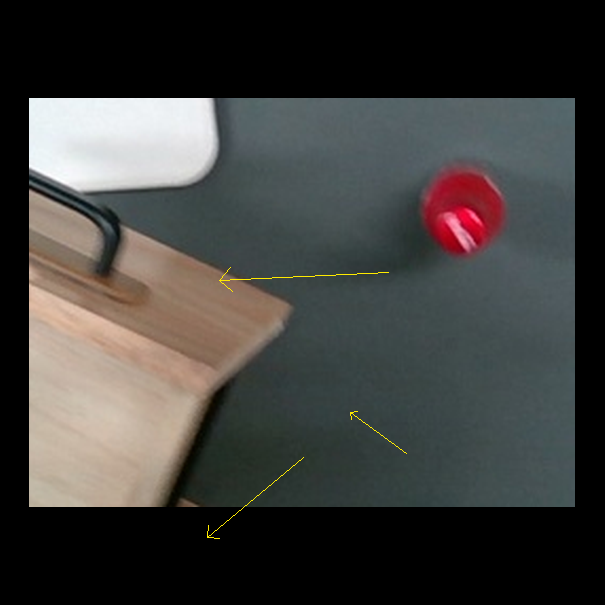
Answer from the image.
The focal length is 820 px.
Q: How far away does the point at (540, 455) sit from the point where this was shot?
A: Approx. 25.7 inches
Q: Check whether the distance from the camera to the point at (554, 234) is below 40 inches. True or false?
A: True
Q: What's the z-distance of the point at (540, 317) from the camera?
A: Approx. 24.6 inches
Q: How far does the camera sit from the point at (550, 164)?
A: Approx. 23.5 inches
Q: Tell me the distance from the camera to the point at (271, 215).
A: Approx. 25.4 inches
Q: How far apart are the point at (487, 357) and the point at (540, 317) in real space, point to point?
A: Approx. 2.1 inches
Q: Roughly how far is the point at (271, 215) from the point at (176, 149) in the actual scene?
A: Approx. 3.6 inches
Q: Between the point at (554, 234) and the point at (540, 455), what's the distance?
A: Approx. 7.1 inches
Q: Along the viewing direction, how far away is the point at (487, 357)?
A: Approx. 25.3 inches
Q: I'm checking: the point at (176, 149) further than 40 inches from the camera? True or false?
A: False
